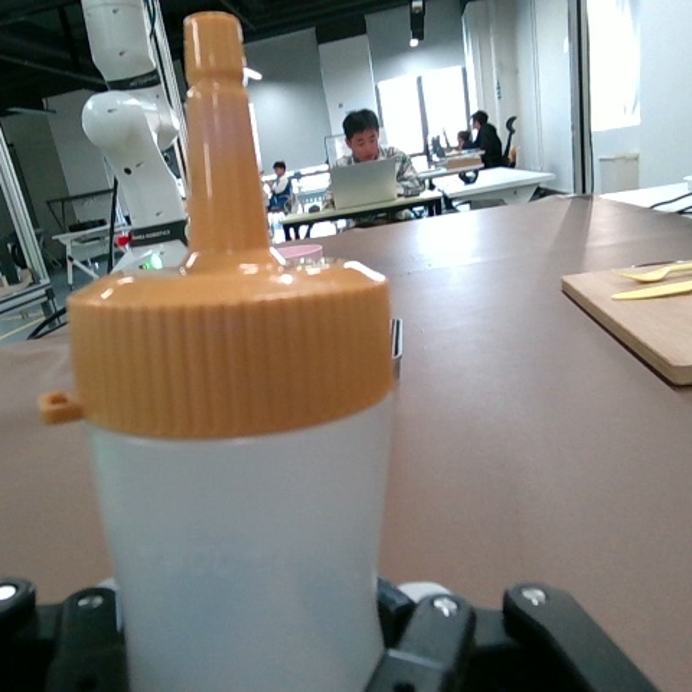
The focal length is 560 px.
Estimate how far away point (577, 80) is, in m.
1.512
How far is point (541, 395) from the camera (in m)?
0.435
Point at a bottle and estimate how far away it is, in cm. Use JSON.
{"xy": [232, 395], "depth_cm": 7.6}
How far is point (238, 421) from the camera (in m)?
0.076
